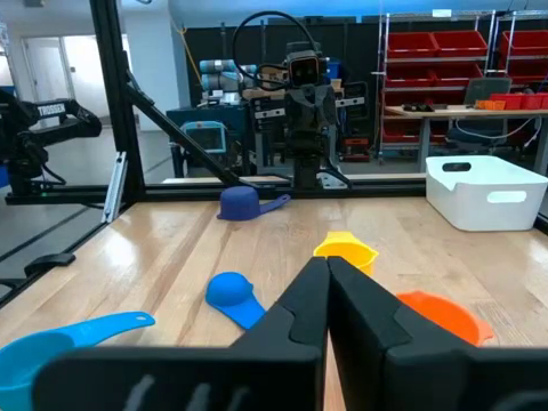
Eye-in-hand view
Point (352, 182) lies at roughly 0.78 m from the camera.
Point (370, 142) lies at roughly 4.59 m from the camera.
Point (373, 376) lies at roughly 0.06 m from the camera.
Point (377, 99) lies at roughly 4.38 m from the camera.
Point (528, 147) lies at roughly 3.58 m from the camera.
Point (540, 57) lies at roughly 4.02 m from the camera.
